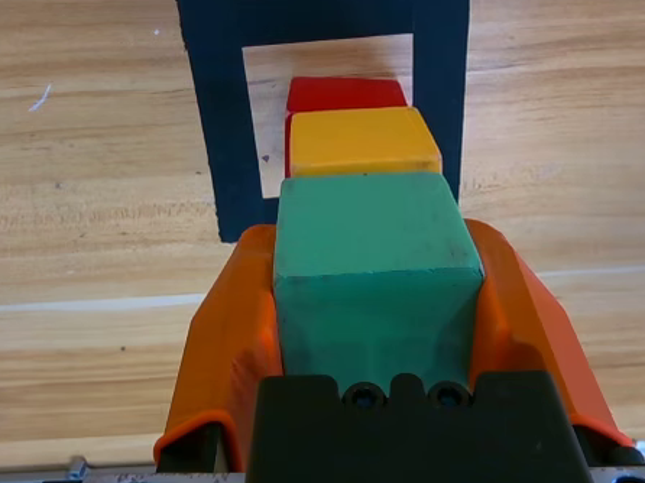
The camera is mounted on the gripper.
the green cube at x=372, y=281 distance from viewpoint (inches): 4.3
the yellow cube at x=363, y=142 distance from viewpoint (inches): 5.9
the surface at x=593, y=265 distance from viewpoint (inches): 10.1
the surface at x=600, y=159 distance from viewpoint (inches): 9.0
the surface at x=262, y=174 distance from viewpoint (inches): 9.1
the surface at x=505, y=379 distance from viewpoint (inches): 3.2
